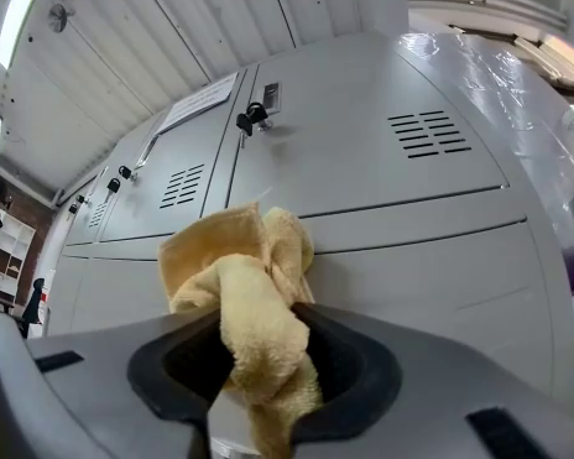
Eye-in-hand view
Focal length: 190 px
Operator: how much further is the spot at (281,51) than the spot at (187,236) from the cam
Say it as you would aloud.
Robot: Eighty-nine centimetres
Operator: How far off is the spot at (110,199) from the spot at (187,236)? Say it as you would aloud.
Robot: Thirty-eight centimetres
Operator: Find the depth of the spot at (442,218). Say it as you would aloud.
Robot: Twelve centimetres
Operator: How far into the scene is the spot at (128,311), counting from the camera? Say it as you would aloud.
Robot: Sixteen centimetres
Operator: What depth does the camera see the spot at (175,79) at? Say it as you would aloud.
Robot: One hundred seven centimetres
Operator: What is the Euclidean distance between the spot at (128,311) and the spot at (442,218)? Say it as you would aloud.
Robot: Thirty-one centimetres
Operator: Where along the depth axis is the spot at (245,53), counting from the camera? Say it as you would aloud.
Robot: Ninety-eight centimetres
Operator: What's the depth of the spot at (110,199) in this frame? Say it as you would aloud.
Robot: Thirty centimetres
